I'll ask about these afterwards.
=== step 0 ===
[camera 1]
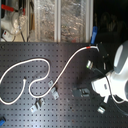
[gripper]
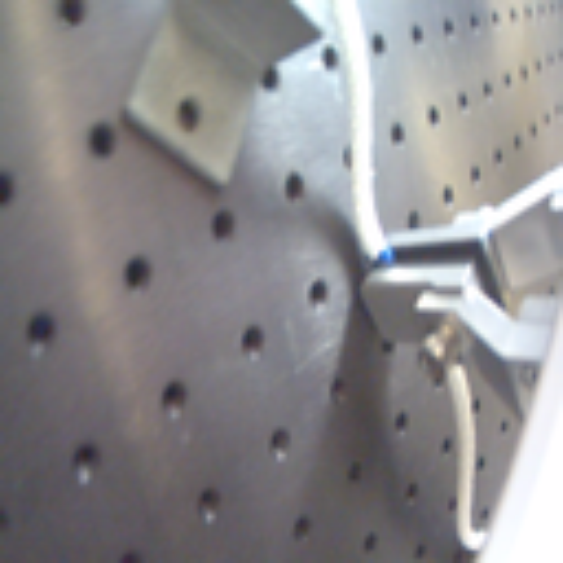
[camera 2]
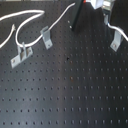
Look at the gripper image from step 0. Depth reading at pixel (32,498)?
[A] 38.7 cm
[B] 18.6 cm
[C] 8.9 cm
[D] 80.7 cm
[C] 8.9 cm

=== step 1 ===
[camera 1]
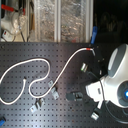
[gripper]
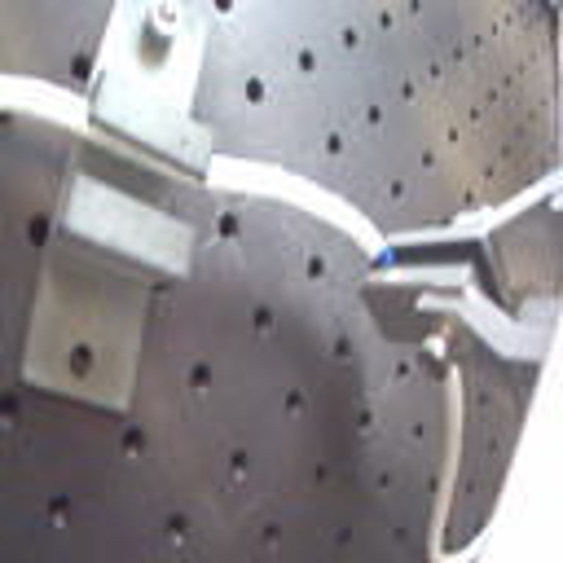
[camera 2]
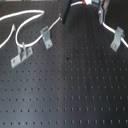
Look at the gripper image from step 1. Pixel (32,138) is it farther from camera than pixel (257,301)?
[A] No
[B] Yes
[A] No

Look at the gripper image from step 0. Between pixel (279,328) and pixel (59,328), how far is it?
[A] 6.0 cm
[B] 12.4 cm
[A] 6.0 cm

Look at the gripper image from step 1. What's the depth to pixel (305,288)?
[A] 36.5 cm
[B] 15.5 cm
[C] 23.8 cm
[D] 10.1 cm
[B] 15.5 cm

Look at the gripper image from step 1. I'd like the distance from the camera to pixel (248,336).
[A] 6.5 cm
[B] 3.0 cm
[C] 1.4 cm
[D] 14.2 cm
[D] 14.2 cm

